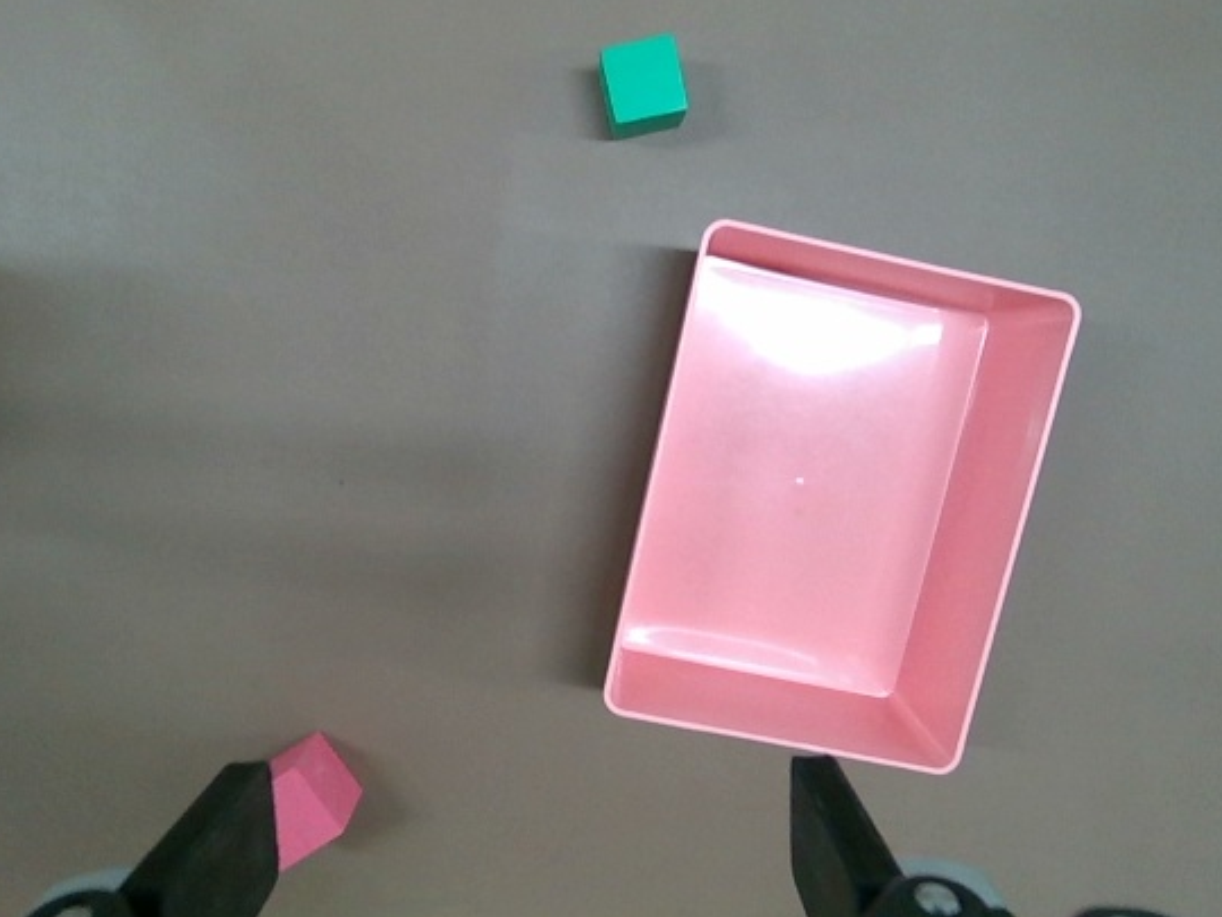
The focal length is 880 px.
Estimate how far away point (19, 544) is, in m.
0.651
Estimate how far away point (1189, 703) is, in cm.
67.5
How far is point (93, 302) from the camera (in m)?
0.628
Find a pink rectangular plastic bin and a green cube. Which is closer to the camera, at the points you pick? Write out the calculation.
Pink rectangular plastic bin: pixel (854, 426), depth ~ 64.4 cm
Green cube: pixel (643, 84), depth ~ 56.3 cm
Depths: 56.3 < 64.4
Closer: green cube
